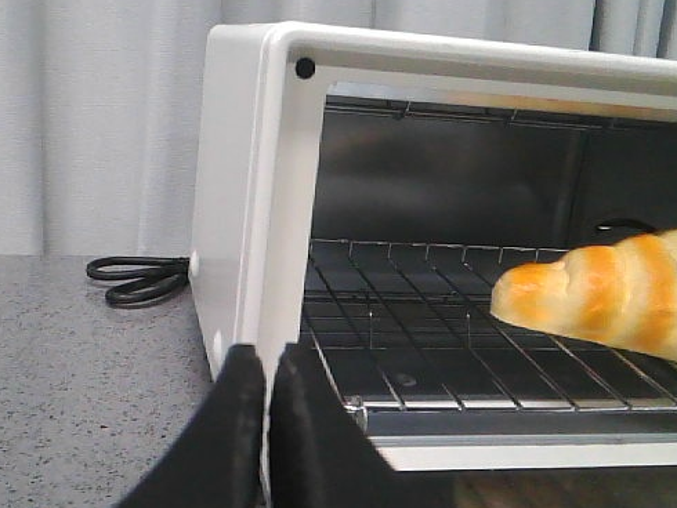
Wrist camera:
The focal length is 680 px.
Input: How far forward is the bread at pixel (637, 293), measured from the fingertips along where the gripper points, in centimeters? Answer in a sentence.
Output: Along the gripper's pointing direction, the bread at pixel (637, 293) lies ahead of the fingertips by 16.0 centimeters.
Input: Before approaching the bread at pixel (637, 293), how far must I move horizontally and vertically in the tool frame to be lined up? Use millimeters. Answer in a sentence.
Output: The in-plane displacement from the gripper axis to the bread at pixel (637, 293) amounts to 158 millimeters to the right and 68 millimeters down.
